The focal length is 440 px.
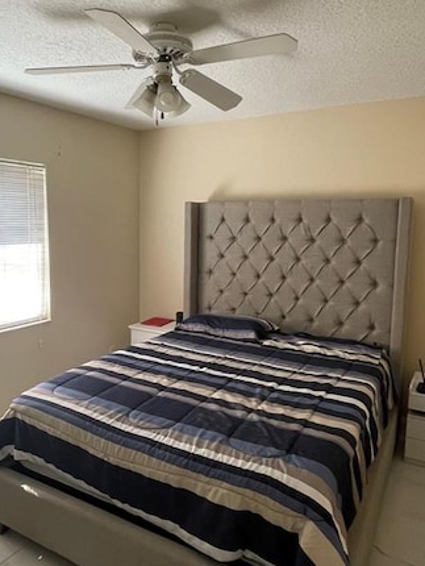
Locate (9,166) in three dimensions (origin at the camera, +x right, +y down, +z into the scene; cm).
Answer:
(-149, -86, 303)

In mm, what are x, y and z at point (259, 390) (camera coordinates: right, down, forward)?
(229, 563, 2395)

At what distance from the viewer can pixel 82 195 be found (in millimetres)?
3627

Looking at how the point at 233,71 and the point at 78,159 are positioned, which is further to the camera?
the point at 78,159

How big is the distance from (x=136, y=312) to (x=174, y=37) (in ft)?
9.74

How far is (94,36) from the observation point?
6.74 ft

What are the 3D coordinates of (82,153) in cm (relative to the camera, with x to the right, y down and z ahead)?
(-112, -110, 357)

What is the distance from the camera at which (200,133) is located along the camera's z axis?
12.9 feet

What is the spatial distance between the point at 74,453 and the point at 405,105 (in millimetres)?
3104

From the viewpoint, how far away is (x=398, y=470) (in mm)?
3004

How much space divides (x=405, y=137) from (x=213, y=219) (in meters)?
1.52

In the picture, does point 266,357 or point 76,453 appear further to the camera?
point 266,357

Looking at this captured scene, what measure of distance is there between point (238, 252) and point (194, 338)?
0.84m

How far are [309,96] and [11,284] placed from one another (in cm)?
256

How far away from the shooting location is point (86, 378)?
7.72 feet

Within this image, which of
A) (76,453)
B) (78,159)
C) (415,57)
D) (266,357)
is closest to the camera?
(76,453)

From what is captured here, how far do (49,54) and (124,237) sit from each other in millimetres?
2068

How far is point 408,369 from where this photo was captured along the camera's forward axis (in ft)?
11.3

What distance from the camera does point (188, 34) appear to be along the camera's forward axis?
212 cm

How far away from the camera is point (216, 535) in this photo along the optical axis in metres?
1.59

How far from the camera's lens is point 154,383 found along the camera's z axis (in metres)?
2.37

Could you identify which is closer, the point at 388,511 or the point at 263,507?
the point at 263,507

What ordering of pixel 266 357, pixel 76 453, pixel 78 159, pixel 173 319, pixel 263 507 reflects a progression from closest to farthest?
pixel 263 507, pixel 76 453, pixel 266 357, pixel 78 159, pixel 173 319
